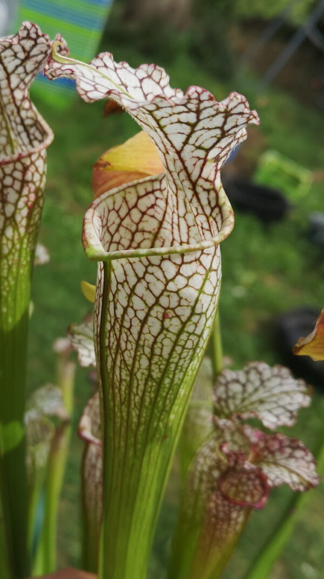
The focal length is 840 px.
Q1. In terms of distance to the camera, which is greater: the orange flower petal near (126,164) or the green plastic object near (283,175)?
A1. the green plastic object

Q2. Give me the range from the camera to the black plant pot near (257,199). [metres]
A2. 1.46m

